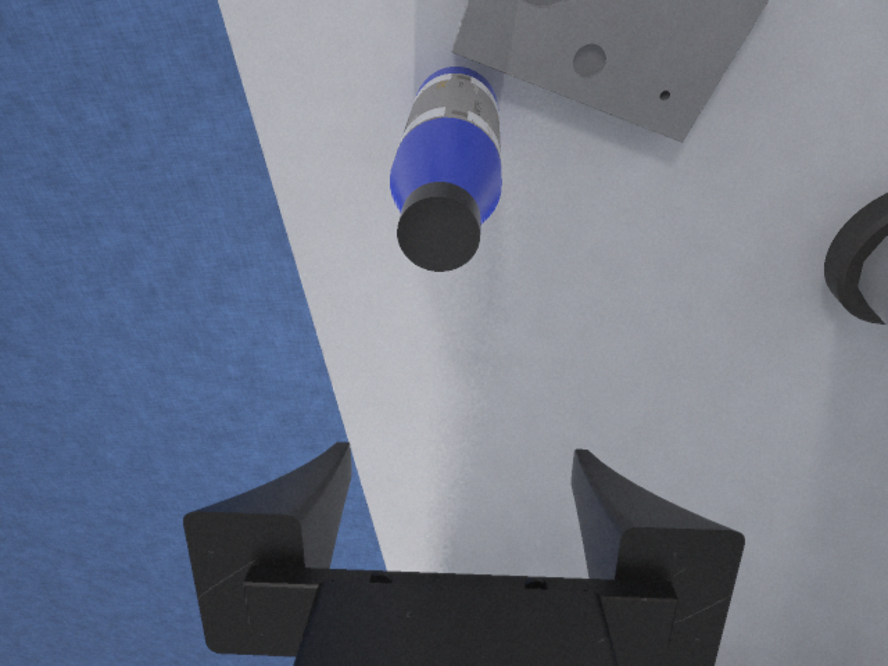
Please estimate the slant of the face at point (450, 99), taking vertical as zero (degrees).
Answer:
Approximately 0 degrees
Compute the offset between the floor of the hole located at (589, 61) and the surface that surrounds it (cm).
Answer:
Approximately 0.4cm
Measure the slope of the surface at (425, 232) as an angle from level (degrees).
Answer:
Approximately 0 degrees
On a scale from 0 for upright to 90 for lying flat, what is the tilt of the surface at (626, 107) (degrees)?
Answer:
Approximately 90 degrees
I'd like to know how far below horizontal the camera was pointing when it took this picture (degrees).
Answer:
Approximately 53 degrees
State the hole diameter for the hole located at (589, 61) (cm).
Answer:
Approximately 1.6cm
